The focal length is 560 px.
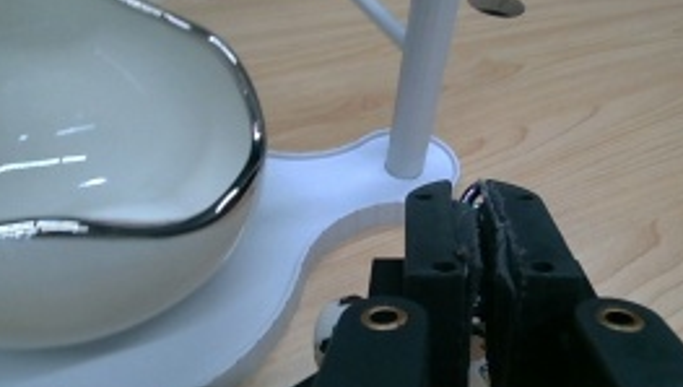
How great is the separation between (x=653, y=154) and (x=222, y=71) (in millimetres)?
261

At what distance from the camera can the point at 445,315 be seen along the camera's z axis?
7.9 centimetres

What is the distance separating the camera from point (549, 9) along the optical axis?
46.6 cm

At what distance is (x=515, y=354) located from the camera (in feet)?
0.257

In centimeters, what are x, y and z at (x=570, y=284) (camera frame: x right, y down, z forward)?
(3.2, 1.3, 7.5)

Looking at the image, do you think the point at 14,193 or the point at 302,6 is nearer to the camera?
the point at 14,193

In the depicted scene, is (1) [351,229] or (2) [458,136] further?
(2) [458,136]

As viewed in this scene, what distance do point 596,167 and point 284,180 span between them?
181mm

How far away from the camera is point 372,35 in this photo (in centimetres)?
41.2

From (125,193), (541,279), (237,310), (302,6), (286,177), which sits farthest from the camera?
(302,6)

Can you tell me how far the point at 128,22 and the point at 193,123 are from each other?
0.045 m

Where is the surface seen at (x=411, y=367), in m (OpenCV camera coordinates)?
(0.008, 0.019, 0.062)

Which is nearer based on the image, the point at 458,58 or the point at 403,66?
the point at 403,66

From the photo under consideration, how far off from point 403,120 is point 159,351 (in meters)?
0.141

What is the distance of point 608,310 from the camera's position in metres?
0.070

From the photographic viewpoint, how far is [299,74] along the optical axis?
370mm

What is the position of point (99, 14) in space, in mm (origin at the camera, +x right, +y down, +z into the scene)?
(-92, -69, 228)

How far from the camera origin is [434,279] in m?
0.078

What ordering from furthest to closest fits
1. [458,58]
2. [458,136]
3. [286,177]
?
[458,58], [458,136], [286,177]

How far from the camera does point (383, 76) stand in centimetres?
37.4

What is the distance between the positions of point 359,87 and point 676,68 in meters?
0.251

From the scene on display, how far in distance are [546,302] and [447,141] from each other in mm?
259

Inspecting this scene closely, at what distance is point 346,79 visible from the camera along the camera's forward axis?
0.368 metres
